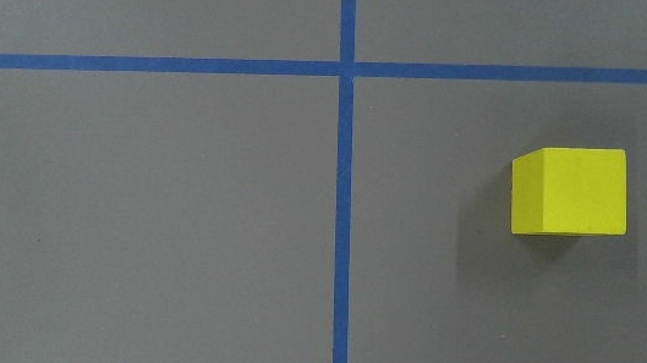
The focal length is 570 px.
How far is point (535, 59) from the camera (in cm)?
38.5
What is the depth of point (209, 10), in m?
0.387
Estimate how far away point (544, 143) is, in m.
0.385
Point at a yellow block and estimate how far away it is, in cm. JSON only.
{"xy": [566, 190], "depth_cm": 33.4}
